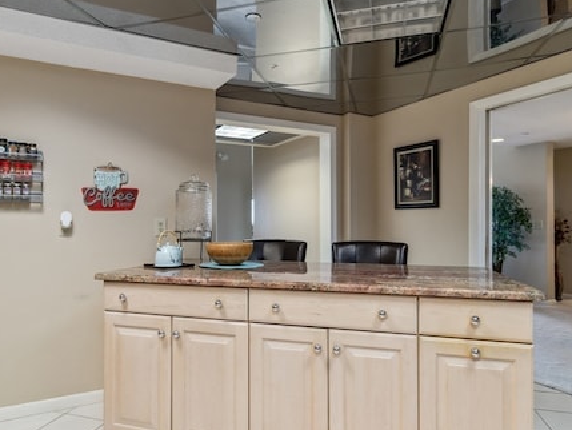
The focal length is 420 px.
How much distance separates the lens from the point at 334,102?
4.13 metres

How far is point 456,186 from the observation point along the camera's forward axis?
366 cm

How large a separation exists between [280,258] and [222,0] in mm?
1725

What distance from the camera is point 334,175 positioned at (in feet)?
14.0

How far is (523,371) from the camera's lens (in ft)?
4.86

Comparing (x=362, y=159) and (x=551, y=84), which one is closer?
(x=551, y=84)

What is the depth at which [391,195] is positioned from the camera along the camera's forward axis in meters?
4.23

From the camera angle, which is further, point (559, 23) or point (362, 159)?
point (362, 159)

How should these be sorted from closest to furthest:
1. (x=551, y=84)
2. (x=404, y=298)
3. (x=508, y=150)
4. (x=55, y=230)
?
(x=404, y=298), (x=55, y=230), (x=551, y=84), (x=508, y=150)

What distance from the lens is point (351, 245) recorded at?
2809 mm

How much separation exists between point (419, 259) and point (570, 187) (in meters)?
4.38

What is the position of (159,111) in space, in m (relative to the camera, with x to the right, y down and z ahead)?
(-0.89, -0.71, 2.92)

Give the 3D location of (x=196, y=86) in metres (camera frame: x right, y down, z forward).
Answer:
(-0.65, -0.92, 3.03)

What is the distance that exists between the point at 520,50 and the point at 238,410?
304cm

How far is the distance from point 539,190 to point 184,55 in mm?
5848

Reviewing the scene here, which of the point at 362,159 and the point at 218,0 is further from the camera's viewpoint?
the point at 362,159

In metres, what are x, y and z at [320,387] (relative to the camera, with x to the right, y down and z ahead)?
(0.14, 0.70, 1.67)

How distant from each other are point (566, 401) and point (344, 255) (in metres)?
1.71

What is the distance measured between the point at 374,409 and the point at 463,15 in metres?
2.42

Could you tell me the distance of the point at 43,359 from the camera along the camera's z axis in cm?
249

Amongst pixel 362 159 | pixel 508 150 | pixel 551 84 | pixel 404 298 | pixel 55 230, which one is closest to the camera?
pixel 404 298

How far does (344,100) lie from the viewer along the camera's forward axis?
4.12 meters

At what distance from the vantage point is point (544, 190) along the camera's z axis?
6.42 meters
